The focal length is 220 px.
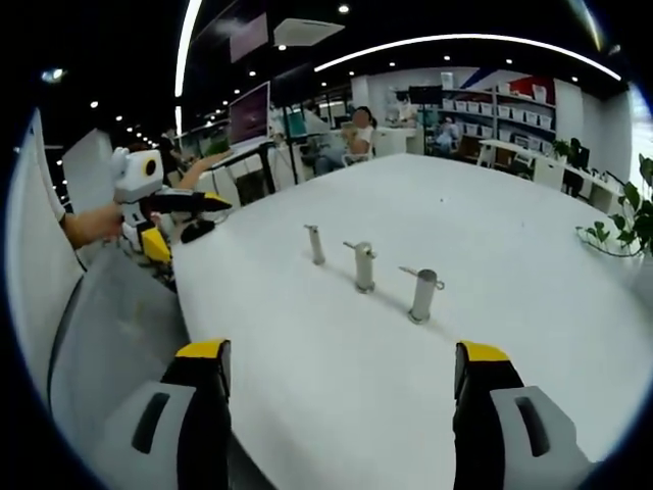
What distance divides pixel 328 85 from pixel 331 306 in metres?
6.37

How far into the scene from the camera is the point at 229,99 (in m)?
3.94

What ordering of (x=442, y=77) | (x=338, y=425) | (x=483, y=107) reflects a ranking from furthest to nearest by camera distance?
(x=442, y=77), (x=483, y=107), (x=338, y=425)

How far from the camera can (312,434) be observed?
0.13m

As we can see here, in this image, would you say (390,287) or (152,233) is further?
(390,287)

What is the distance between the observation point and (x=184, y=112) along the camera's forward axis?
11.232ft

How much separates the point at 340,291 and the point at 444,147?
14.816 feet

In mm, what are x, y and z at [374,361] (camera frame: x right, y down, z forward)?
(37, 111, 190)

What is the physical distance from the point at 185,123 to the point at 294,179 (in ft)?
13.82

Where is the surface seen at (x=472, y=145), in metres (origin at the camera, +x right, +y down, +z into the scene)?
(3.100, -2.369, 3.824)

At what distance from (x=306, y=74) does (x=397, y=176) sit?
1.61 metres

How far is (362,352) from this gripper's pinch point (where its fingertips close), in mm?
90

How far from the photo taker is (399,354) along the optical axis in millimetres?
193

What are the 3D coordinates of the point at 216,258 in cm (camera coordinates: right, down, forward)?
(-24.4, 2.0, 38.9)

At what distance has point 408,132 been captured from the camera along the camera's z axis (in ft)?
10.79

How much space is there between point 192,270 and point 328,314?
30.8cm

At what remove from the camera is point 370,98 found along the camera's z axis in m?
5.06

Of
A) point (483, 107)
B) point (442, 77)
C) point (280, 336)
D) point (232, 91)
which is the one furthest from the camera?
point (232, 91)

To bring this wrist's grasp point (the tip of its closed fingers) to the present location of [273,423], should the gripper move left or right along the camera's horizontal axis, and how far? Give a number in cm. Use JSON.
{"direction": "left", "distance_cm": 6.1}

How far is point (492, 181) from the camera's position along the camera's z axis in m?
0.63

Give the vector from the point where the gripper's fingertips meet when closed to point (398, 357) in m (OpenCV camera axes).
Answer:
(0.056, 0.046, 0.064)

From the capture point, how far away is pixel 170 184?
2.57m

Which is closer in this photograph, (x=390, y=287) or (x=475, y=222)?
(x=390, y=287)

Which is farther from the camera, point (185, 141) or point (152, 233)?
point (185, 141)

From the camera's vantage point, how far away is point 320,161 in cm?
215.9

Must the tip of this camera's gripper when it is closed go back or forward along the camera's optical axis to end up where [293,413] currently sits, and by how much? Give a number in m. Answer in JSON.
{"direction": "forward", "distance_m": 0.024}

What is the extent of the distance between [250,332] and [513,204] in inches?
26.89
